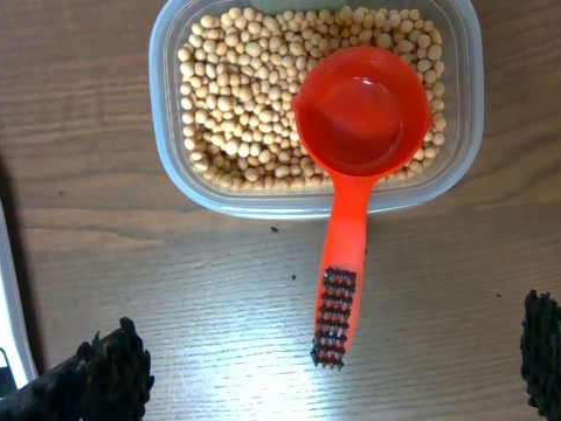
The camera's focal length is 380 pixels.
In the photo, the bowl at 397,194 is found to the right of the gripper.
Taken left-right from the claw, the handle at 343,257 is located 1.1cm to the right.
Aligning the claw with the scoop at 364,121 in the gripper's own frame takes 2.2cm to the right and 3.1cm up.
